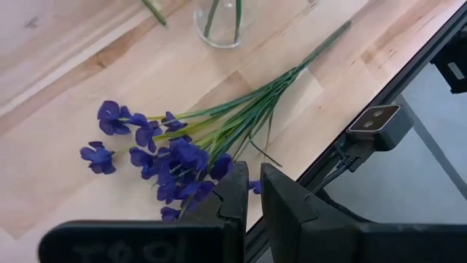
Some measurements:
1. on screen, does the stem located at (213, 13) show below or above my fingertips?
above
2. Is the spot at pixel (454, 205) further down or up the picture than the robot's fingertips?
down
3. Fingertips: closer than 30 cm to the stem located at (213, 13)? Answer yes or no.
yes
